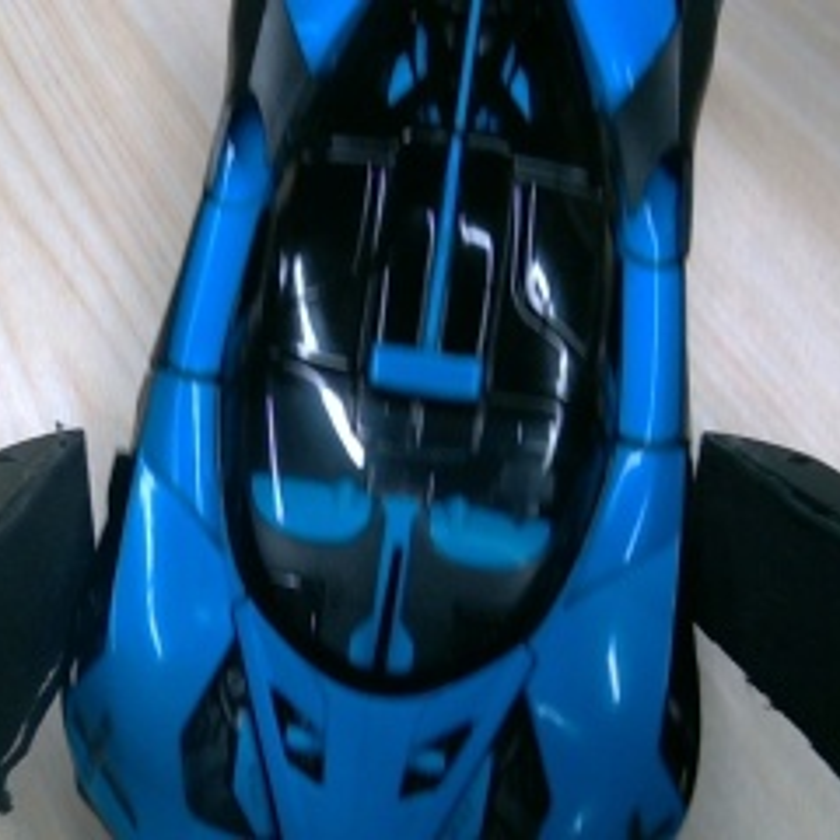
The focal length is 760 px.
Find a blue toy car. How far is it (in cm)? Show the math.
Position in the image: (383, 663)
Edge pixels: (142, 410), (685, 425)
Size in the image = √((685 - 142)² + (425 - 410)²) = 543 px
True size ≈ 5.5 cm
Depth = focal length · true size / size in the image = 760 · 5.5 / 543 = 7.7 cm
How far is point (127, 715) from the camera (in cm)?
7.3
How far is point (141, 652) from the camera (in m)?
0.073
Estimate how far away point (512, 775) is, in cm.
7.1
